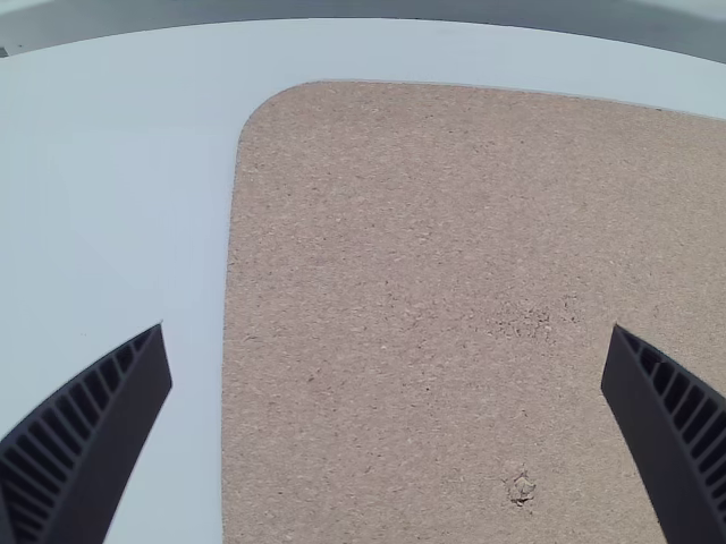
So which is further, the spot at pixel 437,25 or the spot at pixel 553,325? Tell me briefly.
The spot at pixel 437,25, it's more distant.
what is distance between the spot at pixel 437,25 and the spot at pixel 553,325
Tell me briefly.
About 16.8 centimetres, straight-line.
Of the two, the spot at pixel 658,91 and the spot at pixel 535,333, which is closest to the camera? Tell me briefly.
It's the spot at pixel 535,333.
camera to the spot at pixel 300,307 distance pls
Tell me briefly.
Close to 25.4 centimetres.
